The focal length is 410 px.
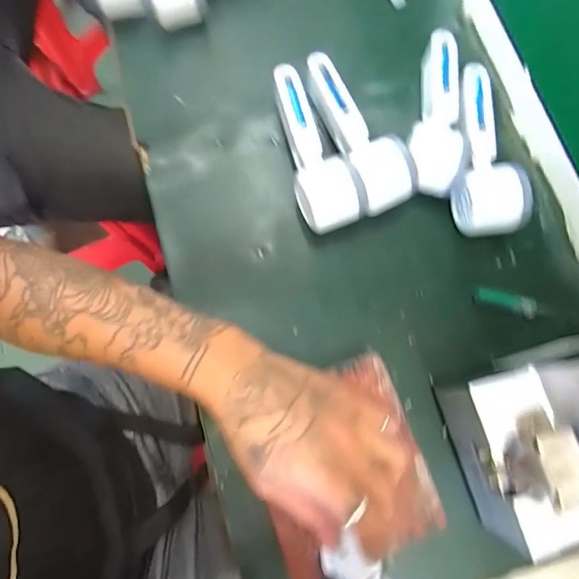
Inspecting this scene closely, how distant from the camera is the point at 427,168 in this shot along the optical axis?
0.404 m

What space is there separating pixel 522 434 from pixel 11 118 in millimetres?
622

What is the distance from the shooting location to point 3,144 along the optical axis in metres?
0.487

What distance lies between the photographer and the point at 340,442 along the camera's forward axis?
0.263 m

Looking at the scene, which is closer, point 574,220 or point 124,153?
point 574,220

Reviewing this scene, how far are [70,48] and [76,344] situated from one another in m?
1.276

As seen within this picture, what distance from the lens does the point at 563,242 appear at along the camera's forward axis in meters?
0.420

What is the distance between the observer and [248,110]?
459 millimetres

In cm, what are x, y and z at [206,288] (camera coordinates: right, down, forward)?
(-8.7, -0.1, 43.0)

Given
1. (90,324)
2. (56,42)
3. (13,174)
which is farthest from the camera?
(56,42)

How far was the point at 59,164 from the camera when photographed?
19.68 inches

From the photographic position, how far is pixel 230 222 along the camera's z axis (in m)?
0.428

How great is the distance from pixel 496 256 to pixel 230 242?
0.273 metres

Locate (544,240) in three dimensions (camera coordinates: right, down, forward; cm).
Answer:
(25.7, -5.0, 41.7)

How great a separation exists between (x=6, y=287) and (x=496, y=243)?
1.434 feet

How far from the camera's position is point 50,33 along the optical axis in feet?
3.905

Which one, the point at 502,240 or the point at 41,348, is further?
the point at 502,240

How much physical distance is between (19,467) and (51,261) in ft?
0.601

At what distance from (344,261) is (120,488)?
1.090 feet

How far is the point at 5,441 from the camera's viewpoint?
0.353m

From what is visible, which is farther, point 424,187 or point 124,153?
point 124,153

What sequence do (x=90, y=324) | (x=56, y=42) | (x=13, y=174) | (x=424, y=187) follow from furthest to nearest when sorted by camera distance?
(x=56, y=42) → (x=13, y=174) → (x=424, y=187) → (x=90, y=324)

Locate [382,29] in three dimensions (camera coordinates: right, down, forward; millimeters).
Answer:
(114, -321, 509)
